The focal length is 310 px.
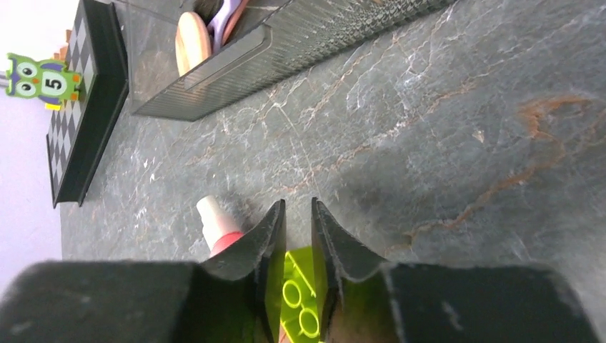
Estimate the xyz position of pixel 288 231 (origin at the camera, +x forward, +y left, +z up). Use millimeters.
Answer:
(188, 8, -36)

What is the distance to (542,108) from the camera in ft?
0.345

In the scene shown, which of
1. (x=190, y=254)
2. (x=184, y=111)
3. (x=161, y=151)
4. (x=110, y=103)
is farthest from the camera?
(x=110, y=103)

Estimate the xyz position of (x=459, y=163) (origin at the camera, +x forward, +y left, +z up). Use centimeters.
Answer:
(12.3, -6.3, 0.4)

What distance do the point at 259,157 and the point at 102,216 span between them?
14.71 inches

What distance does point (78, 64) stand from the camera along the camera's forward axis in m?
0.411

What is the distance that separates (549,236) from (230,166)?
189 mm

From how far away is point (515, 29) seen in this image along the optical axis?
111mm

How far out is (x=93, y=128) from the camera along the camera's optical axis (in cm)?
41.6

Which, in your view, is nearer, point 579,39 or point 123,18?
point 579,39

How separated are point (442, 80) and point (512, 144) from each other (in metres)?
0.037

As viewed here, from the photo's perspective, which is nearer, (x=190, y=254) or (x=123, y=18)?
(x=190, y=254)

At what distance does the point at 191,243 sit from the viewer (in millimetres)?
269

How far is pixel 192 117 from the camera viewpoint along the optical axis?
249mm

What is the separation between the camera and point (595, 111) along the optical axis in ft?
0.316

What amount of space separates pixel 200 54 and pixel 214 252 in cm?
13.2

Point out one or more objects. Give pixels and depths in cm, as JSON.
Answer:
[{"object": "lime brick", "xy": [301, 301], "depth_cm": 15.1}]

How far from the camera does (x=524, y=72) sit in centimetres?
10.9
